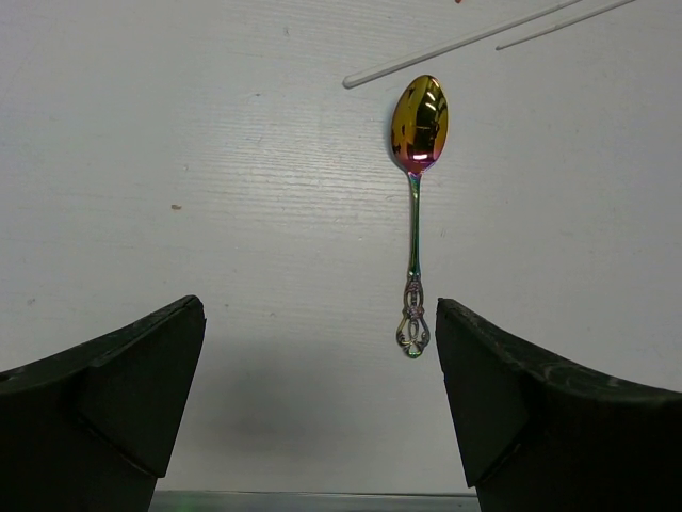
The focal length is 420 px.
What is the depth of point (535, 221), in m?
0.329
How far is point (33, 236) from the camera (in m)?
0.293
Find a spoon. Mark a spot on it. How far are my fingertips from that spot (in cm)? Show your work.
Where the fingertips would meet: pixel (317, 307), depth ≈ 14.9 cm
Spoon: pixel (420, 116), depth ≈ 29.1 cm
Ahead = object depth - fingertip depth = 29.1 - 14.9 = 14.2 cm
Right of the fingertips ≈ 6.6 cm
Down from the fingertips ≈ -11.6 cm
Distance = sqrt(ahead^2 + right^2 + down^2) = sqrt(14.2^2 + 6.6^2 + (-11.6)^2) = 19.5 cm
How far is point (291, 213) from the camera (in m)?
0.311
